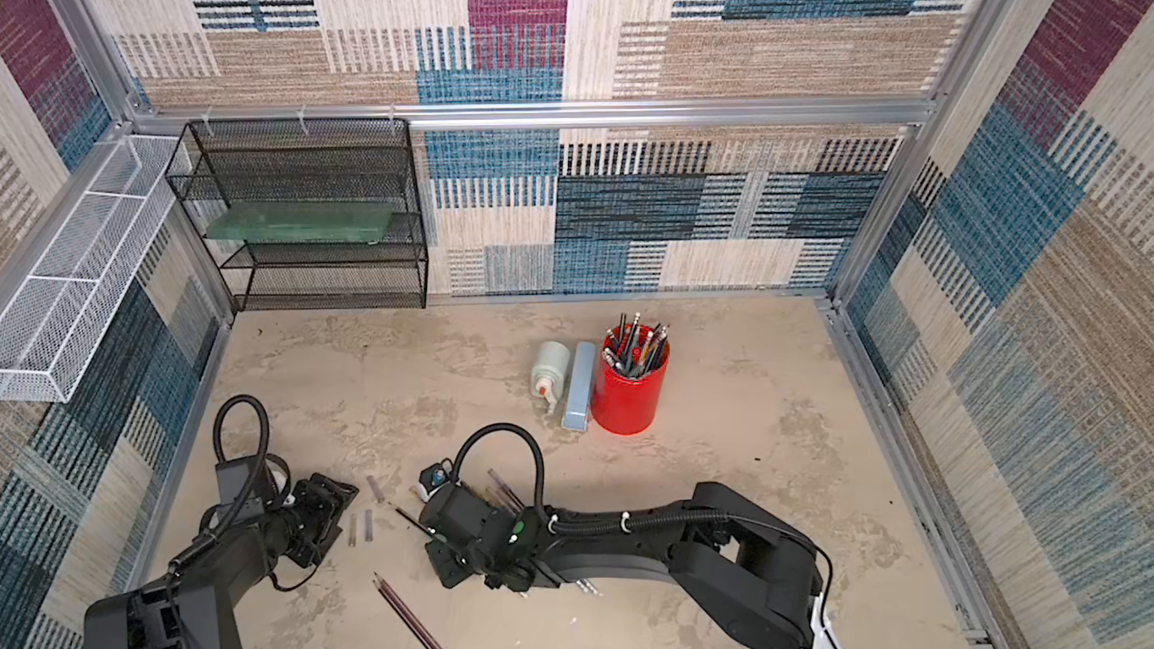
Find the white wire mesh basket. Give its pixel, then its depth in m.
(38, 349), 0.713 m
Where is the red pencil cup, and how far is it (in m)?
(622, 409), 1.040 m
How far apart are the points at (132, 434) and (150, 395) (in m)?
0.080
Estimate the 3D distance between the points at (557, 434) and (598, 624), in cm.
29.9
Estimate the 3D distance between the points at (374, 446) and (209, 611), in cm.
57.4
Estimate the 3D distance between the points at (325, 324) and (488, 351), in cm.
31.3
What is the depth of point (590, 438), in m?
1.039
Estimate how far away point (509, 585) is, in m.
0.687
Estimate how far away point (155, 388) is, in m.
1.029
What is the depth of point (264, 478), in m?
0.771
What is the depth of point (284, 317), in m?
1.212
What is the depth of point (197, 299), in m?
1.180
